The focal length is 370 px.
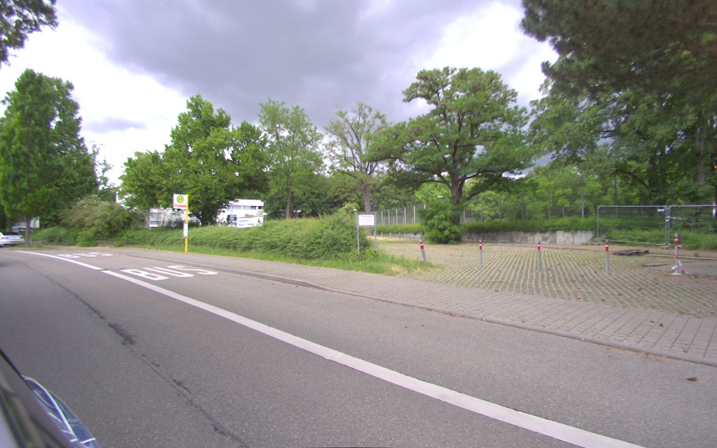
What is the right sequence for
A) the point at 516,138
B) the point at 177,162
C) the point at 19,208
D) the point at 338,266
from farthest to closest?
the point at 19,208 → the point at 177,162 → the point at 516,138 → the point at 338,266

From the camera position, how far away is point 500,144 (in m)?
22.7

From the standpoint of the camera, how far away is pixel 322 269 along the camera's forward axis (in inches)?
493

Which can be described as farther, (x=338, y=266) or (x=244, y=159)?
(x=244, y=159)

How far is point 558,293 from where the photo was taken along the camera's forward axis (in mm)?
8010

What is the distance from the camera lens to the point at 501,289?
851 centimetres

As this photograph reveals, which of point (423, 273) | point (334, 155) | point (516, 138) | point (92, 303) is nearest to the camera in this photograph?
point (92, 303)

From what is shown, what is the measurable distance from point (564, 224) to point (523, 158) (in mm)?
4638

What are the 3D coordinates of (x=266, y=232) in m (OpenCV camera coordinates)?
(-4.34, 0.49, 18.76)

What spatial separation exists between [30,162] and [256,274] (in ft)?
96.8

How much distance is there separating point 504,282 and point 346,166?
33.3m

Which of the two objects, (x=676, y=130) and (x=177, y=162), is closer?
(x=676, y=130)

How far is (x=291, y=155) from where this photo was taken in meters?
30.8

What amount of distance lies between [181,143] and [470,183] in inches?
888

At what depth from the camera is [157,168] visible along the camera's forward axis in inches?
1090

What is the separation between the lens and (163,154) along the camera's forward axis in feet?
110

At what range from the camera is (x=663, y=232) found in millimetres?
18329

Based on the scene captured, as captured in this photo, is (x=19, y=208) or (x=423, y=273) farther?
(x=19, y=208)

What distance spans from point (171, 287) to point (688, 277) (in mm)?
12993

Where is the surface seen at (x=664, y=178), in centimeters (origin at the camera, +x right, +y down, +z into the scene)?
(1667, -229, 1990)

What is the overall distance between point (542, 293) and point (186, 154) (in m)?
27.9

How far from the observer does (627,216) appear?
81.6ft

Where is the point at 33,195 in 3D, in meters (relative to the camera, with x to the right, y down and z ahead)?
(-25.67, -2.11, 29.91)
